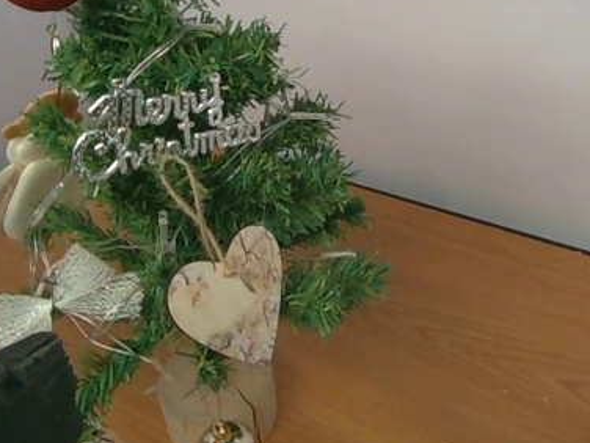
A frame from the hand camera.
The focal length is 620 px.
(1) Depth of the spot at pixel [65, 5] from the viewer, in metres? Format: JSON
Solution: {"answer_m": 0.310}
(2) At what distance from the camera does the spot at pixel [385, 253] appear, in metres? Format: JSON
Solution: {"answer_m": 0.717}
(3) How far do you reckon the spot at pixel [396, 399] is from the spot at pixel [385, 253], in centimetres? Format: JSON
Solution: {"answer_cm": 20.0}
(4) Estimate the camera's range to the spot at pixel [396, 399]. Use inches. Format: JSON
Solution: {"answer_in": 22.0}
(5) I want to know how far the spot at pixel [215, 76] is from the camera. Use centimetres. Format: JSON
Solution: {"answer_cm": 33.4}
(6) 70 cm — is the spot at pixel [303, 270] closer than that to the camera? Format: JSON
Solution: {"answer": true}
